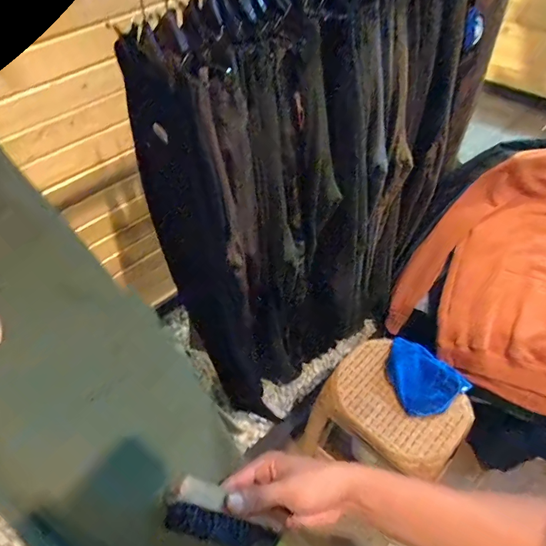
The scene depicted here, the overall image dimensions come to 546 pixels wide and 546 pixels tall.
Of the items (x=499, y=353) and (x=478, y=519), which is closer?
(x=478, y=519)

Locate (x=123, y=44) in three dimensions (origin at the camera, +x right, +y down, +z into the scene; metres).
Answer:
(-0.228, -0.350, 0.621)

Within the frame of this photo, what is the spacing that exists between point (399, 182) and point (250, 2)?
575 millimetres

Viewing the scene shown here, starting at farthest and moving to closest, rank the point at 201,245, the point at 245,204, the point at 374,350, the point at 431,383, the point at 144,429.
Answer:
1. the point at 374,350
2. the point at 431,383
3. the point at 201,245
4. the point at 245,204
5. the point at 144,429

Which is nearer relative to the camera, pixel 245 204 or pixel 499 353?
pixel 245 204

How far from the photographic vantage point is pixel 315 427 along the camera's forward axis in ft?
4.421

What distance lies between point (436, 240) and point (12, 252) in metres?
1.119

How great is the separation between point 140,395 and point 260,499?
25.1cm

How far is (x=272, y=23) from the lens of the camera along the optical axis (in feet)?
1.900

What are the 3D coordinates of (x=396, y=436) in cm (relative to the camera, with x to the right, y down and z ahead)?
(27.6, 36.7, 89.8)

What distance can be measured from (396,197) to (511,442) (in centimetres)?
87.8

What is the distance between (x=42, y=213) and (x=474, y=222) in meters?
1.117

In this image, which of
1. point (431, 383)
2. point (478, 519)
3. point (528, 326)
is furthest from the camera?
point (528, 326)

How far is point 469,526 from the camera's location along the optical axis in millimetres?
381

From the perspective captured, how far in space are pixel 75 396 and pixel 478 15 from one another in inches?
41.38

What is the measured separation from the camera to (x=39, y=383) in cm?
52.3

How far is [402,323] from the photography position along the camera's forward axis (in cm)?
137.5

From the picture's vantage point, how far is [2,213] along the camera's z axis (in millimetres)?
490

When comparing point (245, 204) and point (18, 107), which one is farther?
point (18, 107)

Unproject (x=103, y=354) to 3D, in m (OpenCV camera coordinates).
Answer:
(-0.233, 0.112, 0.555)

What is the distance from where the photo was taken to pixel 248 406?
4.215 feet

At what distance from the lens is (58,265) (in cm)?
52.9

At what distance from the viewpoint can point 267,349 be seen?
1075 millimetres
